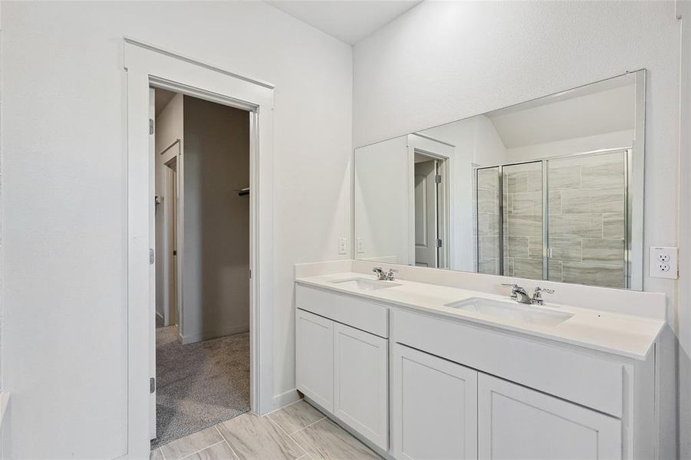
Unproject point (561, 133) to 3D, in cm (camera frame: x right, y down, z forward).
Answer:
(105, -47, 163)

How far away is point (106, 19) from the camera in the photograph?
5.36 feet

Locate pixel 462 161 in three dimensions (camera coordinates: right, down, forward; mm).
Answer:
(713, -420, 2045)

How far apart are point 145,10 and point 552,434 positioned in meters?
2.63

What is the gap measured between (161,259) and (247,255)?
50.5 inches

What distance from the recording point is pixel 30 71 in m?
1.46

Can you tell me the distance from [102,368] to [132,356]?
0.41ft

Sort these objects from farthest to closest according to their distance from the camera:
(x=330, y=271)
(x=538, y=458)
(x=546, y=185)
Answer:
(x=330, y=271) → (x=546, y=185) → (x=538, y=458)

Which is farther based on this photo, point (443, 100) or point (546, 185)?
point (443, 100)

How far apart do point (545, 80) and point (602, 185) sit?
1.98 feet

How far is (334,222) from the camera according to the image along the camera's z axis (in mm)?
2625

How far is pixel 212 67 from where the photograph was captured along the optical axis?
1.98 metres

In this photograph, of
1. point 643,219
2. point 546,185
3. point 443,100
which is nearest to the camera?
point 643,219

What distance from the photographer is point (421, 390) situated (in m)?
1.54

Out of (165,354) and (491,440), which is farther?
(165,354)

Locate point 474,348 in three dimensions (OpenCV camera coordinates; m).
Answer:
(0.52, 0.48, 1.36)

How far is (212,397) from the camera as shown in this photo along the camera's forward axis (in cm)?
239

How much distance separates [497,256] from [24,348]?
7.55ft

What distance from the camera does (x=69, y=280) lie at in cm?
154

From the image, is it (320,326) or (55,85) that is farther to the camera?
(320,326)

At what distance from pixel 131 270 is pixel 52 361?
1.60 feet

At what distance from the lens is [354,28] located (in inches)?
100

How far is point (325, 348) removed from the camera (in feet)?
6.88
